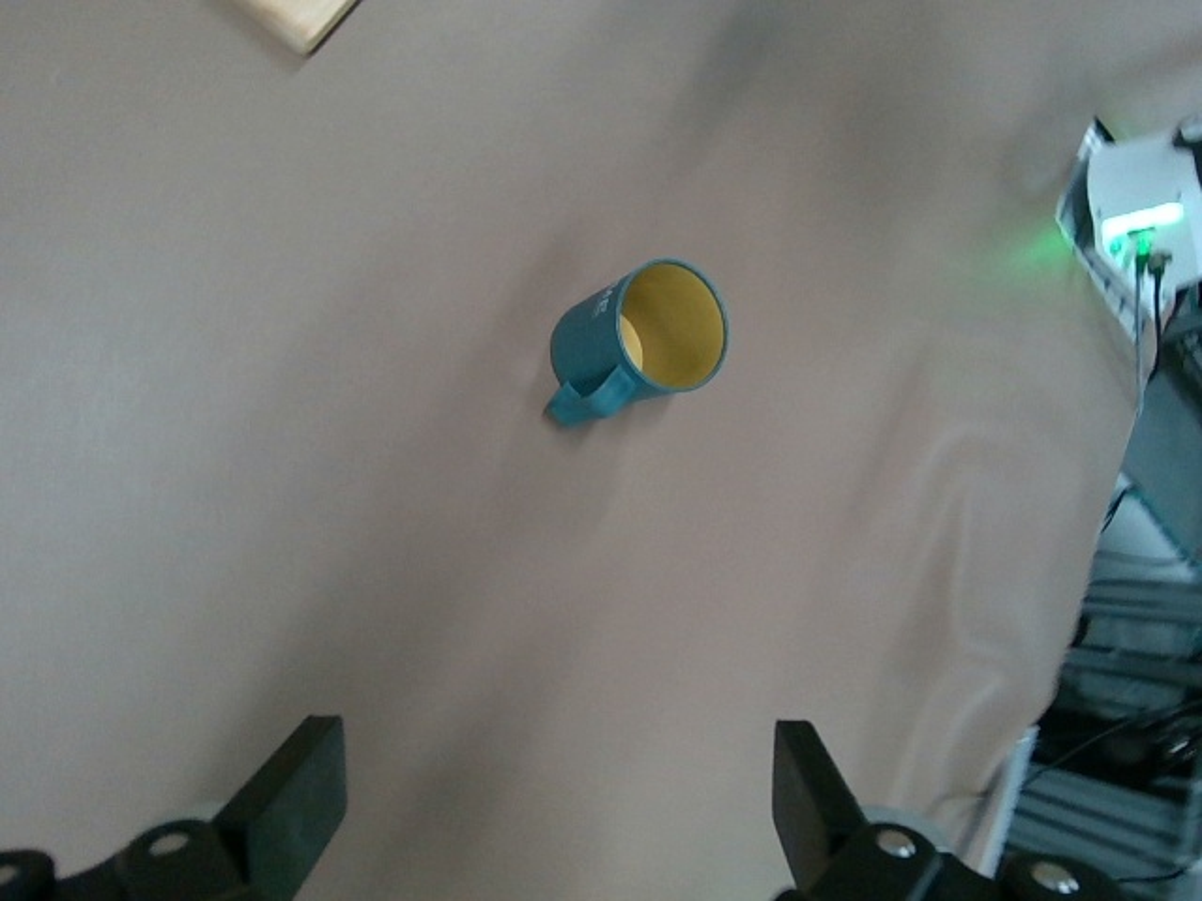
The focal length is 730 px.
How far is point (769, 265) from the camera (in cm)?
60.6
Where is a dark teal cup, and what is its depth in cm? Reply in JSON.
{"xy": [645, 338], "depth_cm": 49.6}
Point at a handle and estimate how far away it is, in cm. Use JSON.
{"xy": [570, 408], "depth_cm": 46.4}
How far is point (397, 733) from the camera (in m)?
0.43
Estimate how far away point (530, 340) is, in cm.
49.1
